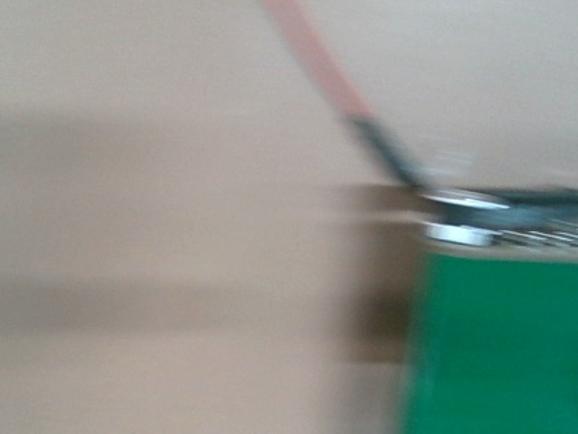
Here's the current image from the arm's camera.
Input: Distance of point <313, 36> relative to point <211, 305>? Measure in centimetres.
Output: 16cm
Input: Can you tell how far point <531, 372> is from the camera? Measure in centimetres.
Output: 28cm
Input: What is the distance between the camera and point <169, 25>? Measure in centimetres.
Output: 27cm
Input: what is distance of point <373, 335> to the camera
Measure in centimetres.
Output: 34cm
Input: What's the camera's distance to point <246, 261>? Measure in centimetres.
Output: 31cm
